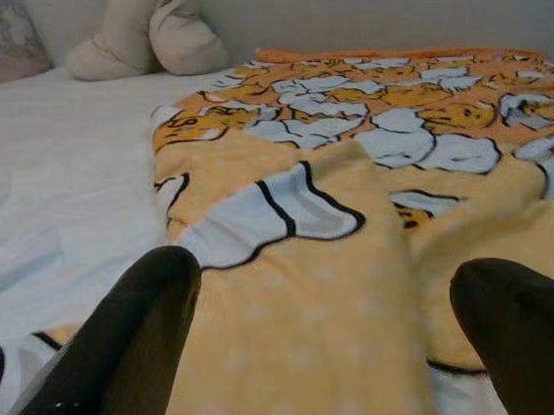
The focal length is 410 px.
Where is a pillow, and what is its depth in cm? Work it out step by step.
Location: (187, 49)
Endpoints: (159, 61), (206, 25)
Size in pixels = sqrt((206 - 159)**2 + (61 - 25)**2) = 59 px
True size ~ 16.7 cm
Distance = focal length * true size / size in pixels = 410 * 16.7 / 59 = 116.1 cm
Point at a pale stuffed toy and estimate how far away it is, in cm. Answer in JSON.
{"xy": [143, 32], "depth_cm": 113.9}
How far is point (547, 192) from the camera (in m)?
0.355
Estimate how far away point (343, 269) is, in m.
0.224
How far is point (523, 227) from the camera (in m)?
0.317
